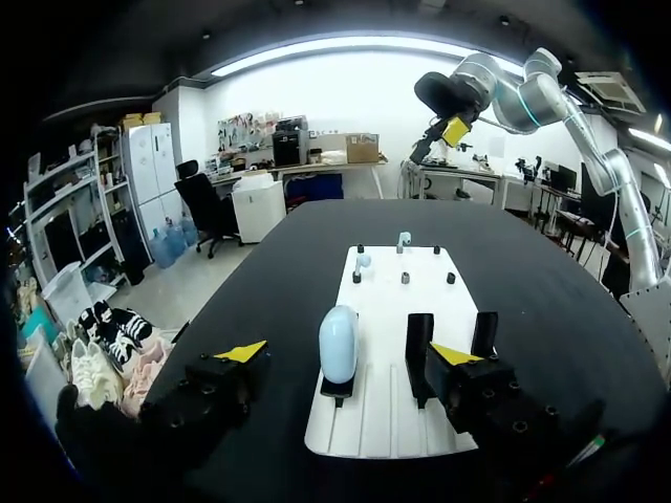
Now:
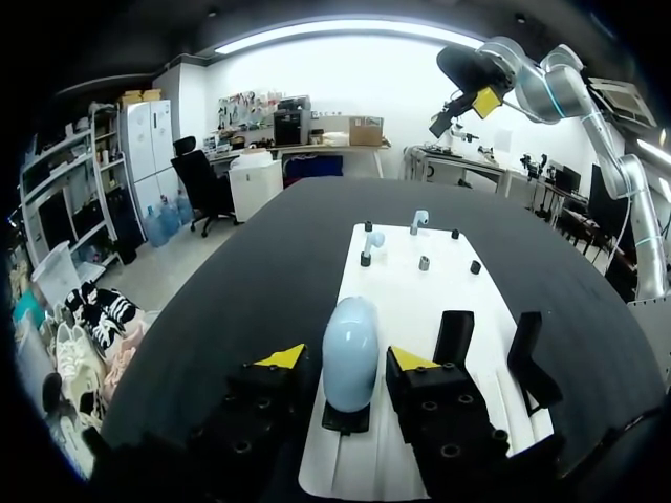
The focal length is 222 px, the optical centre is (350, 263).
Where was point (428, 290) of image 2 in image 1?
[408, 299]
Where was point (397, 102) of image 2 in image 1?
[391, 117]
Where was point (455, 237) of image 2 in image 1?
[437, 252]
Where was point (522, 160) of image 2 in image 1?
[517, 165]
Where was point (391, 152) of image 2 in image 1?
[388, 167]
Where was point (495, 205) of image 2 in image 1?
[481, 218]
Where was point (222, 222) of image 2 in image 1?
[227, 243]
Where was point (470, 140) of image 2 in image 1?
[464, 150]
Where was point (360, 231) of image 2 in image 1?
[353, 253]
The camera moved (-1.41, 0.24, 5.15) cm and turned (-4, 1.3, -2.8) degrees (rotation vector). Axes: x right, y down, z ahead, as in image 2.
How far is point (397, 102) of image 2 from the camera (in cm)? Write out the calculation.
Match in image 1: (391, 117)
Lens distortion: too large to triangulate
Depth by eye: about 226.1 cm
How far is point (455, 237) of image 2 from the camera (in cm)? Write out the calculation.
Match in image 1: (437, 252)
Lens distortion: too large to triangulate
Depth by eye: about 27.5 cm
